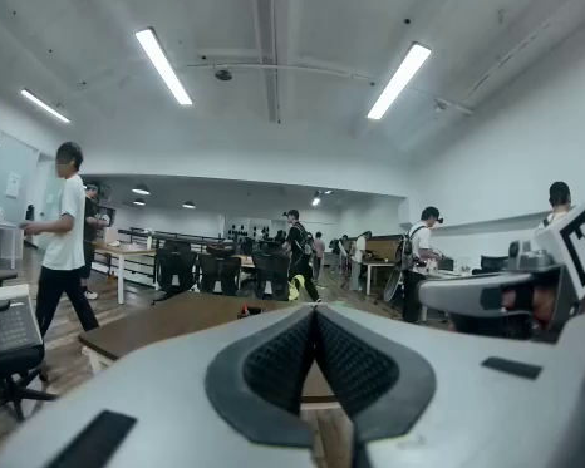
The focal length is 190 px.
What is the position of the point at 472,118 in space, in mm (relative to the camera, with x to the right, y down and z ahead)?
(2532, -1563, 1655)

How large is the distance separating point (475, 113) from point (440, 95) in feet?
1.891

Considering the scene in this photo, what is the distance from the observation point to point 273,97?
2628mm

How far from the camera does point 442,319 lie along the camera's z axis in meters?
2.298

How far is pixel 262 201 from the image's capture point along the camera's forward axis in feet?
16.596

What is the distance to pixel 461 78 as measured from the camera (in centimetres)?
134.1

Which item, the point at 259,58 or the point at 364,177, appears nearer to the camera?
the point at 259,58

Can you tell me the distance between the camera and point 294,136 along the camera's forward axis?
3.303 meters

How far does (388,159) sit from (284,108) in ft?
7.423

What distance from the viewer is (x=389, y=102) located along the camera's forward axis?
5.754 ft

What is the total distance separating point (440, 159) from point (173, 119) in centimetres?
528.4

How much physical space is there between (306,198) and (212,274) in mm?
3495

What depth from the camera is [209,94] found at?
2.766 meters

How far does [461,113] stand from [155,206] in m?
7.430

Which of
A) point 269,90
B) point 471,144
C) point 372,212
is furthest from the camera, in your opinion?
point 372,212

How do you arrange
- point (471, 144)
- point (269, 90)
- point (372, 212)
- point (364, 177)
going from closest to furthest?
1. point (471, 144)
2. point (269, 90)
3. point (364, 177)
4. point (372, 212)

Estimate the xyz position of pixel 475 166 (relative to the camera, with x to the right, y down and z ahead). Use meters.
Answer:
(2.507, -0.863, 1.800)

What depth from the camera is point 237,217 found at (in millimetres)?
5288

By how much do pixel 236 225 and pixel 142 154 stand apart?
2.958m

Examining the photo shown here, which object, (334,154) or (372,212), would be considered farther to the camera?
(372,212)

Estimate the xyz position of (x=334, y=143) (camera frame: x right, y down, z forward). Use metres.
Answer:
(0.799, -1.741, 3.302)

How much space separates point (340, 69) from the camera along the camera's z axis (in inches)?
76.41

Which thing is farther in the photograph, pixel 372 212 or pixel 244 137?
pixel 372 212
